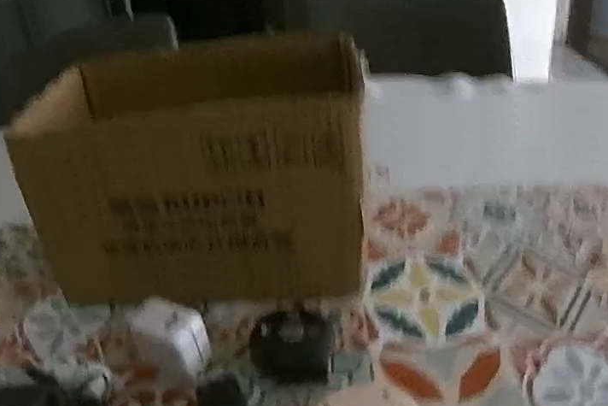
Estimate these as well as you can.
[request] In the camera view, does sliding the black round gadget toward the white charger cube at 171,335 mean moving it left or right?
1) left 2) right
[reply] 1
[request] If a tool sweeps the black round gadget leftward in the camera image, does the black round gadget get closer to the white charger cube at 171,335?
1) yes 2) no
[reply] 1
